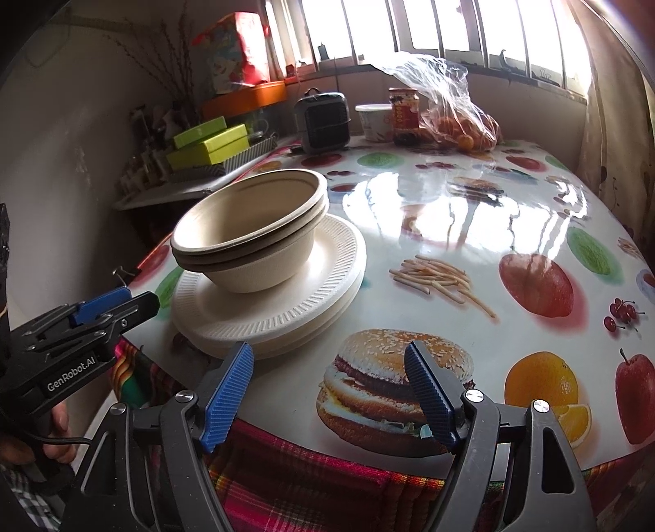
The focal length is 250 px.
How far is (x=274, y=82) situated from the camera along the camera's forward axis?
62.0 cm

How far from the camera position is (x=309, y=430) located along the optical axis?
0.410 ft

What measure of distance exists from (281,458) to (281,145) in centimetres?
80.8

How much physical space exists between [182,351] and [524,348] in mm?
263

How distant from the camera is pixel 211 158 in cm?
54.9

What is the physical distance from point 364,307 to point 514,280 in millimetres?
134

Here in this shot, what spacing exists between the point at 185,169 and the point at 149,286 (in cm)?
53.2

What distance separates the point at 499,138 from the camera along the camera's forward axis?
0.447 m

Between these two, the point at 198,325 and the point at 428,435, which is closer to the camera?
the point at 428,435

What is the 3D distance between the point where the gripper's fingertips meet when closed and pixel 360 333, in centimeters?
4.5

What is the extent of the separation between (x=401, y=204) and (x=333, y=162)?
0.219 meters

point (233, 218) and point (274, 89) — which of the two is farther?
point (274, 89)

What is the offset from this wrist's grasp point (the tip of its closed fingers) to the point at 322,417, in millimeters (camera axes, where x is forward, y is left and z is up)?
(0, 3, -43)

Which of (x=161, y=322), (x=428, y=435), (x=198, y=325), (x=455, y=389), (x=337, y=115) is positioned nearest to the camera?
(x=455, y=389)

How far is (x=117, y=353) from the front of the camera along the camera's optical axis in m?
0.194

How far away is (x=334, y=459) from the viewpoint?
0.111 metres

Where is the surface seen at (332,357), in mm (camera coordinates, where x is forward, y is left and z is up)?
(159, -4, -51)

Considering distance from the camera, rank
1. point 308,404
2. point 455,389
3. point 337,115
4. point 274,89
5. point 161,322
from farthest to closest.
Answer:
point 274,89, point 337,115, point 161,322, point 308,404, point 455,389

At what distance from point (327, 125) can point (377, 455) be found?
1.818 feet

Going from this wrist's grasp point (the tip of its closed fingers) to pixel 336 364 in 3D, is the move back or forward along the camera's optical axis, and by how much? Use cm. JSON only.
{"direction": "forward", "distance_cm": 2.5}

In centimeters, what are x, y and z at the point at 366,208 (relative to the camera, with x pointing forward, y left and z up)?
(29.2, -4.7, 8.3)

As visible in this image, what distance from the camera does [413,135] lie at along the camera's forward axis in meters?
0.460

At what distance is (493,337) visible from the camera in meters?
0.142

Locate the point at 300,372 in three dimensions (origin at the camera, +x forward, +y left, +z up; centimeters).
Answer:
(15.4, 1.7, -6.1)

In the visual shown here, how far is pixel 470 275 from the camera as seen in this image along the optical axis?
0.187 m

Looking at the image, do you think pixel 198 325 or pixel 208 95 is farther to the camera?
pixel 208 95

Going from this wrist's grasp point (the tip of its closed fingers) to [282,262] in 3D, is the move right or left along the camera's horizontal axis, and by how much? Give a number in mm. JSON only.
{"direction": "left", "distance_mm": 30}
